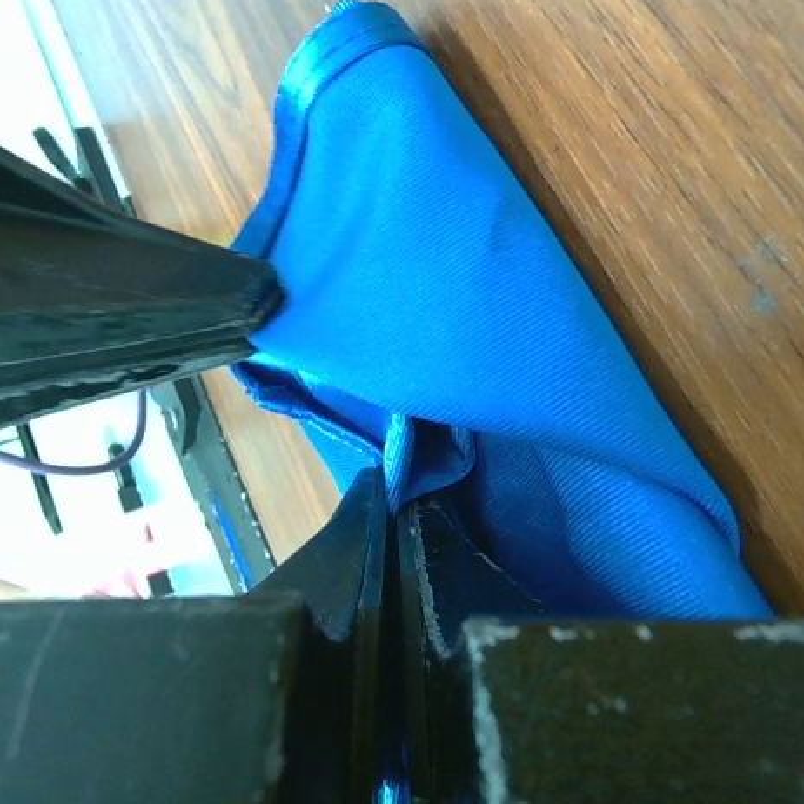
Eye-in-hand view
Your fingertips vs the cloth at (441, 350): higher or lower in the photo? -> lower
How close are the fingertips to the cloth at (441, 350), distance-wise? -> 2.5 inches
